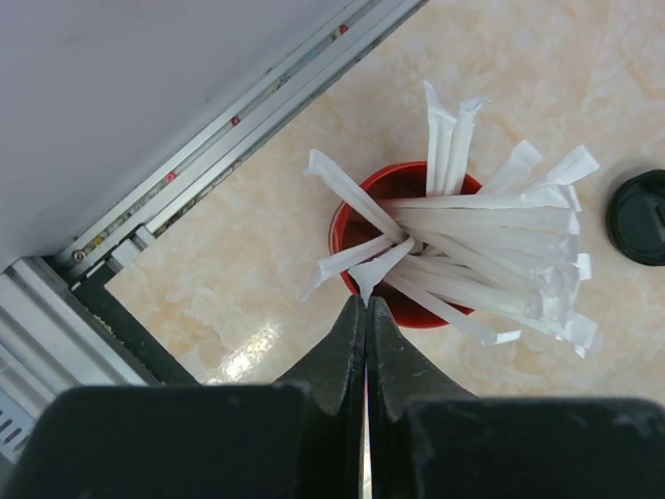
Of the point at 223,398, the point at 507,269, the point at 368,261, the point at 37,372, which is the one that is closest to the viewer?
the point at 223,398

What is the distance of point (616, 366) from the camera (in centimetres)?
43.8

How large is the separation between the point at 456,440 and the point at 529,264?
0.216 m

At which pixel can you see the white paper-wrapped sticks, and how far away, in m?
[481, 251], 0.261 m

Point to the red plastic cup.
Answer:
(352, 222)

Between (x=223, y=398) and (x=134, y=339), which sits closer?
(x=223, y=398)

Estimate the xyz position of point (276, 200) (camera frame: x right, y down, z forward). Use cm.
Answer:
(-5.0, -4.5, 41.6)

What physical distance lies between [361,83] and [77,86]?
0.234m

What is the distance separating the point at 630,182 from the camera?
40.7 cm

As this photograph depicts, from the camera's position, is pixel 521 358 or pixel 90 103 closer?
pixel 90 103

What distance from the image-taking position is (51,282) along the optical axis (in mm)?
419

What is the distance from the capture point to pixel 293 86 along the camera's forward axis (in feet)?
1.428

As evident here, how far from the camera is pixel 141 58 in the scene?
0.289m

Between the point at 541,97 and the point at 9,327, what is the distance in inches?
20.91

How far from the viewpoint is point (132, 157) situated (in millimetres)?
400

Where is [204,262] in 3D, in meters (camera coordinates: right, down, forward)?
(-0.115, 0.012, 0.416)

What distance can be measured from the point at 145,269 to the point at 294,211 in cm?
14.2

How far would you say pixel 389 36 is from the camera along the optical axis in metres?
0.414

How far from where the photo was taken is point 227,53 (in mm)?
360
